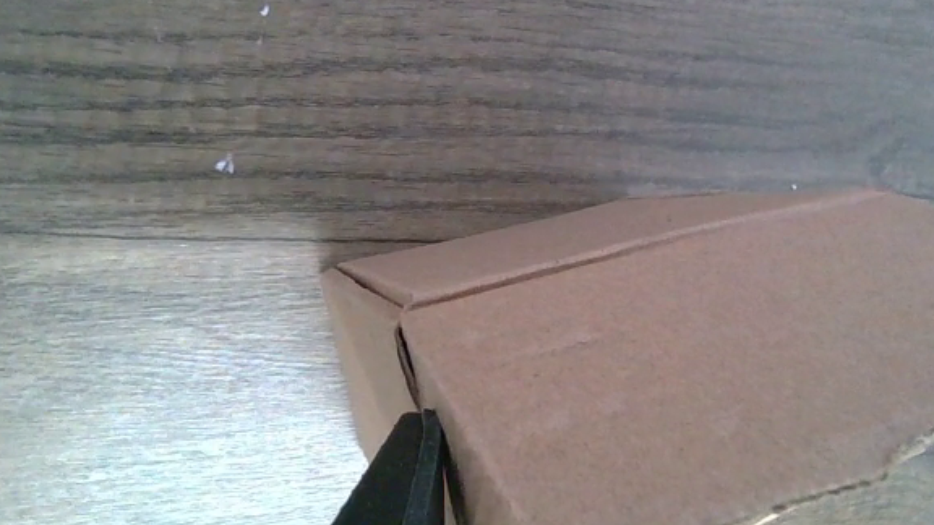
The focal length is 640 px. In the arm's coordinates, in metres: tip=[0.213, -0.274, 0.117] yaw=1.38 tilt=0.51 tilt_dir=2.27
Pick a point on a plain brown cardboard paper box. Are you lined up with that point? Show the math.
Plain brown cardboard paper box: at (649, 373)
Going straight down, the gripper lands at: (417, 402)
Error right in the picture ≈ 0.024 m
Error up in the picture ≈ 0.013 m
Picture right, in the arm's axes = (cos(yaw), sin(yaw)) = (cos(1.38), sin(1.38)) = (0.190, 0.982)
Picture up, in the arm's axes = (-sin(yaw), cos(yaw)) = (-0.982, 0.190)
Move = error right × picture right + error up × picture up = 0.024 × (0.190, 0.982) + 0.013 × (-0.982, 0.190) = (-0.008, 0.026) m
New position = tip + move = (0.213, -0.274) + (-0.008, 0.026) = (0.205, -0.248) m
Length of the move = √((-0.008)² + 0.026²) = 0.027 m
Lined up (within 0.02 m)? 0.027 ≥ 0.02, so no
